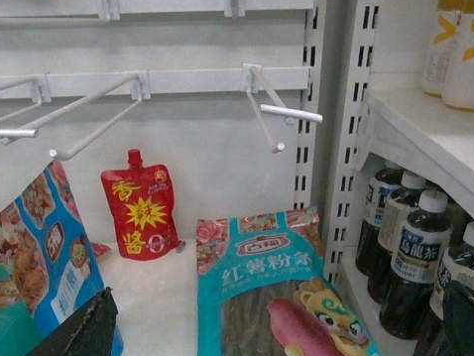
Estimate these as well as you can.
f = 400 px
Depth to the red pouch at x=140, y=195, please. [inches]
Close to 23.3 inches.
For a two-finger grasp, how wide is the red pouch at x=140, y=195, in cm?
It's about 9.4 centimeters across.
